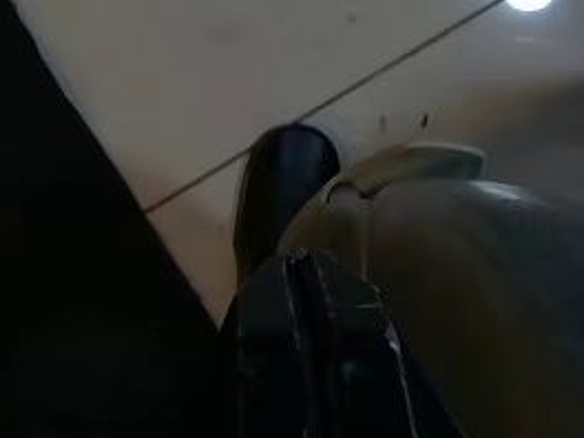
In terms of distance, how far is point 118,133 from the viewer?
62.0cm

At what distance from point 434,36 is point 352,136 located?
9.0 centimetres

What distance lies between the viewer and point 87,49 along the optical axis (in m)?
0.61

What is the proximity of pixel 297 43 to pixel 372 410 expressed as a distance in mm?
561

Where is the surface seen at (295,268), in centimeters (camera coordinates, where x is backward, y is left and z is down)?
(-10.4, 0.0, 0.6)

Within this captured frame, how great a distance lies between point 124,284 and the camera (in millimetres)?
636

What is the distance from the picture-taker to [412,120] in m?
0.64

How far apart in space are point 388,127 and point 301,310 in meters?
0.56

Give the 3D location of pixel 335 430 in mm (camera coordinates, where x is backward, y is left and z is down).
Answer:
(-79, -4, 18)

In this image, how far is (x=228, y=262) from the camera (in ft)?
2.11

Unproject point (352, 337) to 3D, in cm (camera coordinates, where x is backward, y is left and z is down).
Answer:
(-8.9, -0.6, 1.1)

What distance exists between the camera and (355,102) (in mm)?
635

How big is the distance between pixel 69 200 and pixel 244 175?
0.12m

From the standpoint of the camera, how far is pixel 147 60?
0.61 meters

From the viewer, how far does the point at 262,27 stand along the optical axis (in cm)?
62.1

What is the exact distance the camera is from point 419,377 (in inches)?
3.41

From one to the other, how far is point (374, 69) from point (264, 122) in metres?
0.09
